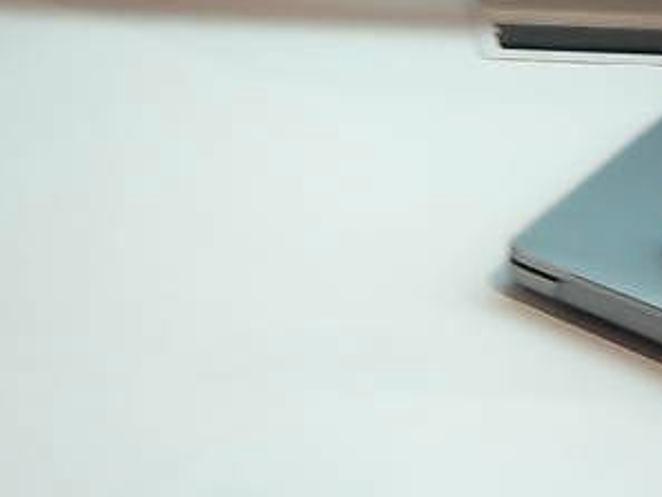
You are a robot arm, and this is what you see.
point (520, 471) depth - 34.0 centimetres
distance camera to point (464, 81) - 61.3 centimetres
point (400, 255) depth - 44.5 centimetres
